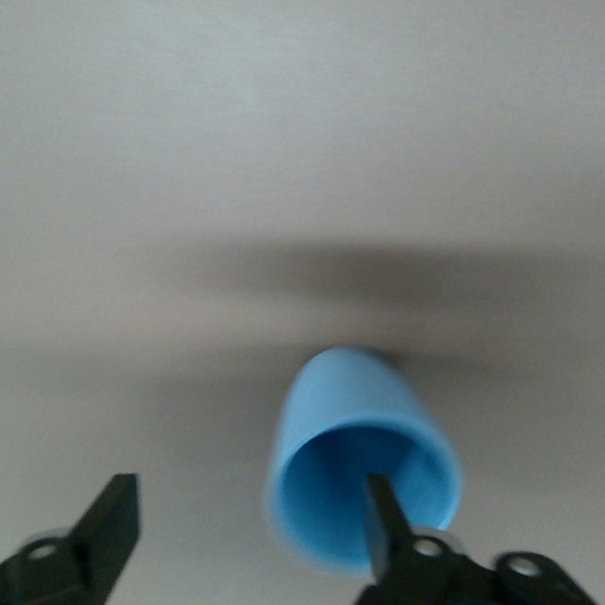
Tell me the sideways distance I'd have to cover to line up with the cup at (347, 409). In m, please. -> right 0.039 metres
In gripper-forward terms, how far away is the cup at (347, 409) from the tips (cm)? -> 4.9 centimetres
